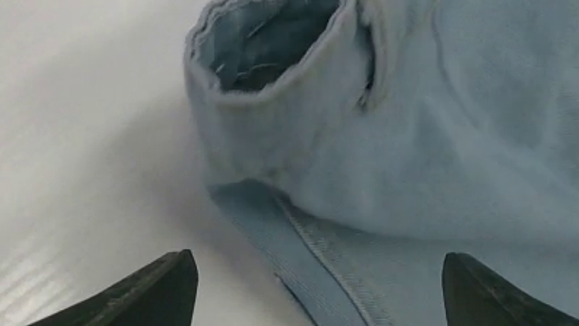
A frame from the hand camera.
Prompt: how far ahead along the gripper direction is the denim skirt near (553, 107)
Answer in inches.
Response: 4.9 inches

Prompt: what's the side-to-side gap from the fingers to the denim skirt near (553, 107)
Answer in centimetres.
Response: 10.9 centimetres right

